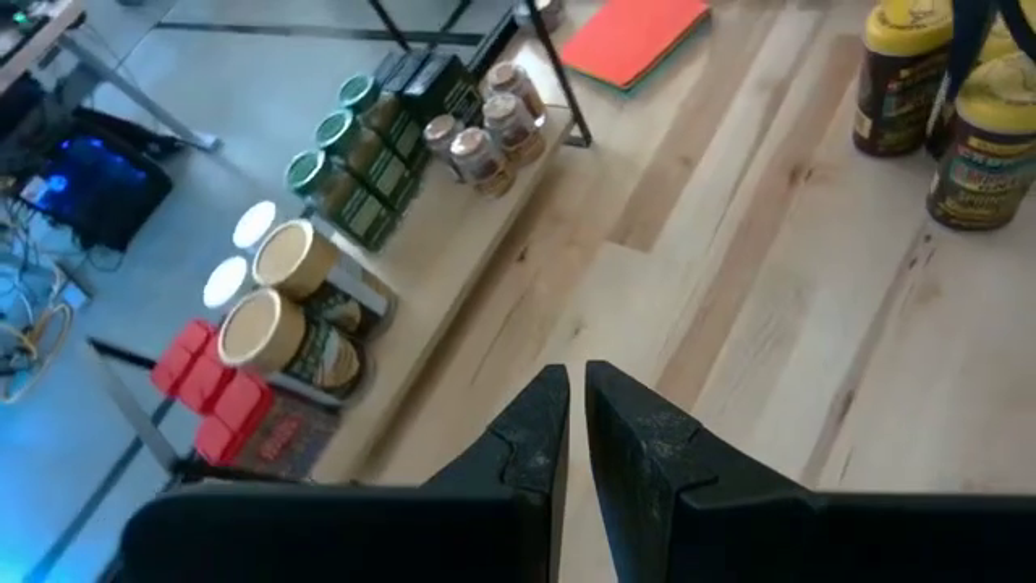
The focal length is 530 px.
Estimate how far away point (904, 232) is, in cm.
36.9
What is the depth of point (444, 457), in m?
0.44
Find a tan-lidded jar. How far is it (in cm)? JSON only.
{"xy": [300, 264], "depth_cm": 38.6}
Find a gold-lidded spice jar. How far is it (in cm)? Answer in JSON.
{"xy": [479, 159], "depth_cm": 45.1}
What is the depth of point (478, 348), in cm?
47.3
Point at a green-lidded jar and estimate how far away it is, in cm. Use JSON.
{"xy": [350, 209], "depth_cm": 47.6}
